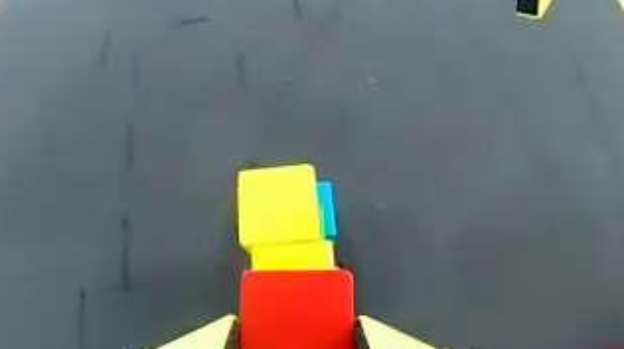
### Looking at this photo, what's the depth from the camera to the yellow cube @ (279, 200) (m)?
about 0.16 meters

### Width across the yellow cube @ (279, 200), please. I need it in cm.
about 3 centimeters

